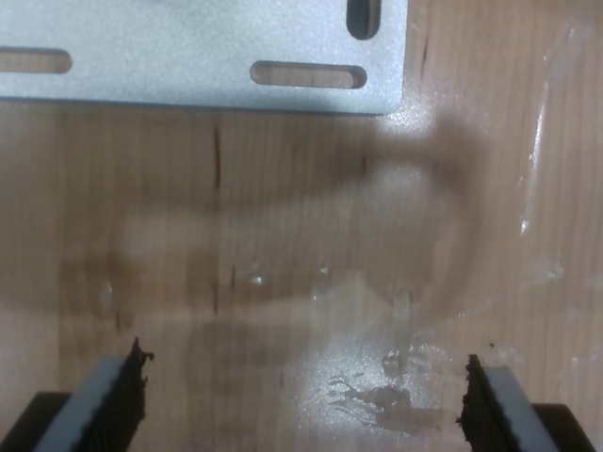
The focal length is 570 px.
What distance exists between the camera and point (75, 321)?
6.27 inches

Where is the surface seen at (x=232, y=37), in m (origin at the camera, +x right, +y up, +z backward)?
(-0.020, 0.048, -0.149)

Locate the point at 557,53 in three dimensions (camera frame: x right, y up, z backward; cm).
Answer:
(7.2, 5.0, -16.8)

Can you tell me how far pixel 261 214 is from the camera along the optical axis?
0.526 ft

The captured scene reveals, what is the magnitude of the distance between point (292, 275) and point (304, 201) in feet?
0.071

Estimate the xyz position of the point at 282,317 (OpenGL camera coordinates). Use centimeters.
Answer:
(-0.8, -2.7, -16.6)

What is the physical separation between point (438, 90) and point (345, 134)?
30mm

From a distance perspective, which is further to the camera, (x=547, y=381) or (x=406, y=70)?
(x=547, y=381)

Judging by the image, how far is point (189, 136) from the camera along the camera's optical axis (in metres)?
0.154

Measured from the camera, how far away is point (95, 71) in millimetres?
145

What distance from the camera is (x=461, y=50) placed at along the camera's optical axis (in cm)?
16.3

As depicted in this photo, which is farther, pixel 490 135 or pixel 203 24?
pixel 490 135

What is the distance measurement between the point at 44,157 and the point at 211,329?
0.064 metres

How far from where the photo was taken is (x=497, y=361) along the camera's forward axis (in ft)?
0.584

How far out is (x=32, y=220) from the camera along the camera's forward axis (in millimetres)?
153

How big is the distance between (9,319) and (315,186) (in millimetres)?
91

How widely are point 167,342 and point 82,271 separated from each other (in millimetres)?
30

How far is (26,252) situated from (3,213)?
0.039 feet

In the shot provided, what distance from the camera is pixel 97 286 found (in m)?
0.158

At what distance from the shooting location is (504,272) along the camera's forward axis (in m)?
0.175
